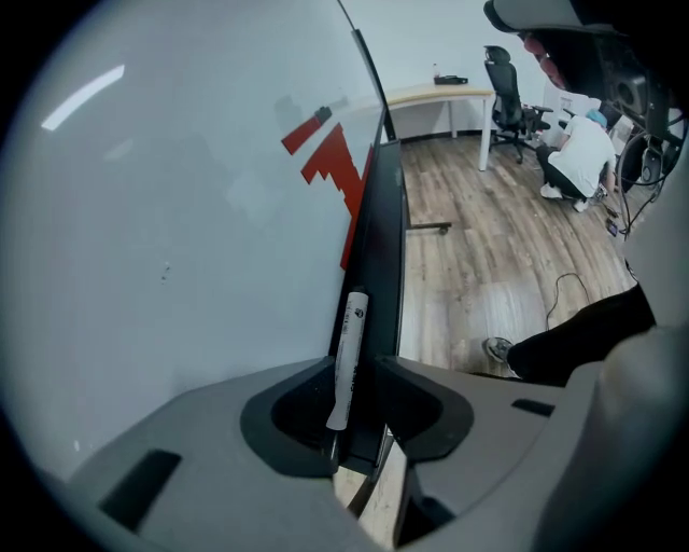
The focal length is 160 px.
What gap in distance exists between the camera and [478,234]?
3.116 ft

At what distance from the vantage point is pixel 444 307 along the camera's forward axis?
0.875 meters

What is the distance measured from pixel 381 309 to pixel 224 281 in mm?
96

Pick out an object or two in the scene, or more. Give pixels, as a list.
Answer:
- whiteboard [194, 216]
- black tray [382, 237]

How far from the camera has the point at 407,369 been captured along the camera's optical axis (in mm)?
75

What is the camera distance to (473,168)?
121.0cm

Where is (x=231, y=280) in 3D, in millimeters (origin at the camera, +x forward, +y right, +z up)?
(64, -53, -2)

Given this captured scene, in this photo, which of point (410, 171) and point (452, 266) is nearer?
point (452, 266)

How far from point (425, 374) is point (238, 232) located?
4.37 inches

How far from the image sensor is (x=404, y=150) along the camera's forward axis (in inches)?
69.28

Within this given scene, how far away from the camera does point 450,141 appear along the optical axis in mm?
1520

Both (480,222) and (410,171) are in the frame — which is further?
(410,171)

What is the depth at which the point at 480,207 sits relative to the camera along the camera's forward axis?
1.023 meters

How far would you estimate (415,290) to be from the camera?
987 millimetres

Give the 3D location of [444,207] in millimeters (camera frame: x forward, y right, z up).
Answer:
(1157, 768, 561)

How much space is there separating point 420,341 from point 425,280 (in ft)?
1.227

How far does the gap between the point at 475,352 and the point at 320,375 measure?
100.8 centimetres

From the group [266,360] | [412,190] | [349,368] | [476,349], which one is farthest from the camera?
[412,190]
